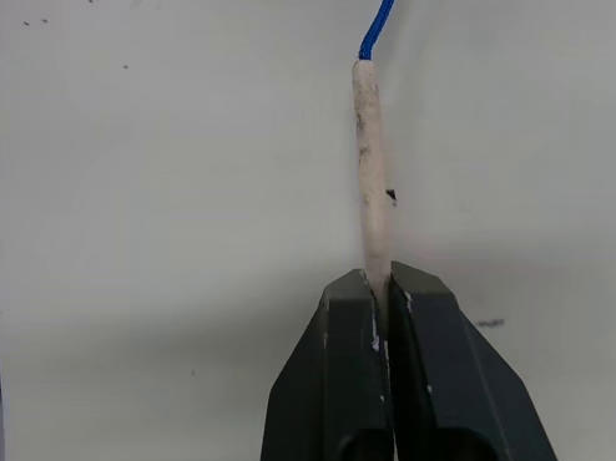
the depth at the spot at <392, 251> (millimetres)?
100 mm.
Find the distance between the spot at <435, 203> and the spot at <392, 251>. (in millimetres)
14 mm.
Please estimate how far the spot at <424, 319> lies from the spot at <459, 132>. (in millimetres)
52 mm.
which is deeper the spot at <459, 132> or the spot at <424, 319>
The spot at <459, 132>.
What depth does the camera see the spot at <117, 305> at (millimetres)?
104 mm.
